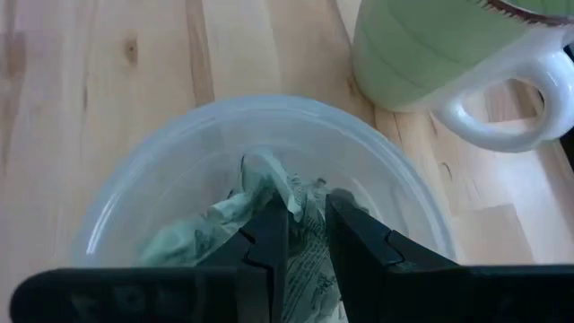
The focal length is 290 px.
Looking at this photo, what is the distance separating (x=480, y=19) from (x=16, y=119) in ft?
0.752

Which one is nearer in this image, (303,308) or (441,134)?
(303,308)

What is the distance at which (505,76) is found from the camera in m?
0.120

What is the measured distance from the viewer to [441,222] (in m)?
0.087

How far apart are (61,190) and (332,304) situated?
15.4 cm

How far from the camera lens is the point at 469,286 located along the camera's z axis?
3.9 cm

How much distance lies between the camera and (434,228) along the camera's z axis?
8.7 cm

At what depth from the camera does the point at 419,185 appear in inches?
3.54

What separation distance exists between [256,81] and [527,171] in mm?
189

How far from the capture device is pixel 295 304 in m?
0.097

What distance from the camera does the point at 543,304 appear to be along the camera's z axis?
37mm

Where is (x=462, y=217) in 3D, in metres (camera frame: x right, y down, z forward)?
(0.109, 0.035, 0.179)

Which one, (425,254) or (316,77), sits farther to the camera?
(316,77)

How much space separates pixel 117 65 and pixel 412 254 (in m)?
0.193

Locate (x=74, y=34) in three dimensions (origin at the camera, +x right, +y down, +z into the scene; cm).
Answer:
(-13.3, -7.9, 18.2)

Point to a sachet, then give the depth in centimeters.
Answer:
[268, 194], 9.7 centimeters

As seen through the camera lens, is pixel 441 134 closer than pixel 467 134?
No

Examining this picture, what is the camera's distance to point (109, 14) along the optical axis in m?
0.189
